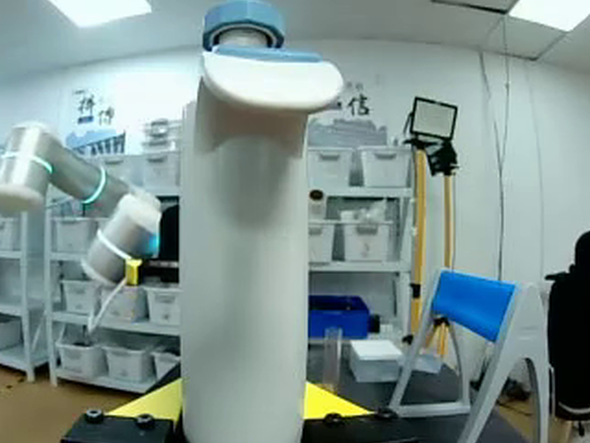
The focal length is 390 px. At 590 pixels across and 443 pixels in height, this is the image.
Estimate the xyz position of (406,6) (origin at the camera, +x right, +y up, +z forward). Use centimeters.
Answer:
(80.0, 145.3, 229.4)

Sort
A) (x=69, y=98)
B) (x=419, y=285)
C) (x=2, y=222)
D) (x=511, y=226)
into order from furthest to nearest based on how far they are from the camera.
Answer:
(x=69, y=98) > (x=511, y=226) > (x=2, y=222) > (x=419, y=285)

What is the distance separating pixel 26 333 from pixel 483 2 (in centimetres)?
391.7

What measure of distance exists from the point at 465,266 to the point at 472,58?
1.656 meters

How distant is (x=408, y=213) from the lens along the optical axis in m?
2.503

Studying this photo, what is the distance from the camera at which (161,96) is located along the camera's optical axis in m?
2.824

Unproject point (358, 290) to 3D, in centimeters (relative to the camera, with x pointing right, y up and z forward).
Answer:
(45.6, -48.2, 270.5)

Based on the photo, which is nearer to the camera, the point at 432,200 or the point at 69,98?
the point at 432,200

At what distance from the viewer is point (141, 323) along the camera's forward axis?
217.8cm

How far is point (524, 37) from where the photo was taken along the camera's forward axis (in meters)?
2.462

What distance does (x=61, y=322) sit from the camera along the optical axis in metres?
2.464

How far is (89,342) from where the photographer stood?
2434mm

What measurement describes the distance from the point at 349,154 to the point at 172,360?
1.622m

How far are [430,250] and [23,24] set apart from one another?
3.422m

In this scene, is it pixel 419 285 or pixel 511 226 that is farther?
pixel 511 226

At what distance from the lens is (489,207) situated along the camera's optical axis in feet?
8.770

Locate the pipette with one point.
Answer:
(244, 364)

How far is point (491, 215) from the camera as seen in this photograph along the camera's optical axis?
266.8cm
